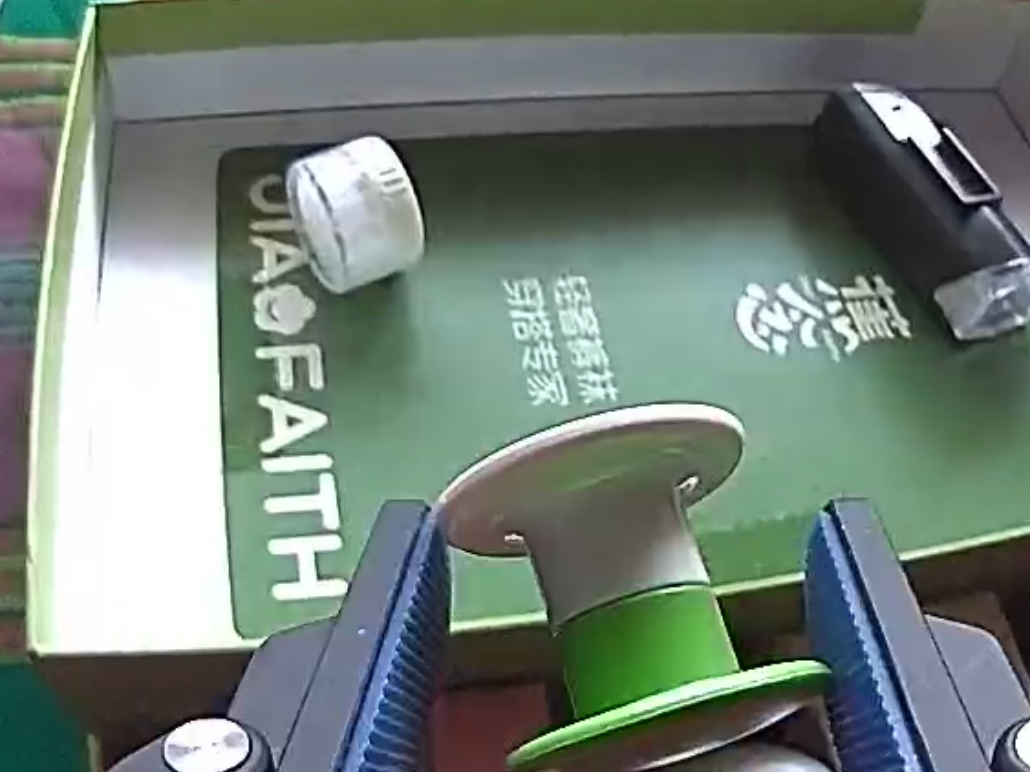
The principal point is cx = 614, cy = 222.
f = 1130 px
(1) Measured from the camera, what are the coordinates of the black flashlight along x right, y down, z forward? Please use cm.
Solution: [6.7, -0.7, 24.1]
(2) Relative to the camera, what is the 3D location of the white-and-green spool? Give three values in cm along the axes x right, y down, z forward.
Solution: [0.1, 3.4, 10.5]
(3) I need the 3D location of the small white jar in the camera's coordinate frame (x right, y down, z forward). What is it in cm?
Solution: [-4.8, -0.6, 20.6]
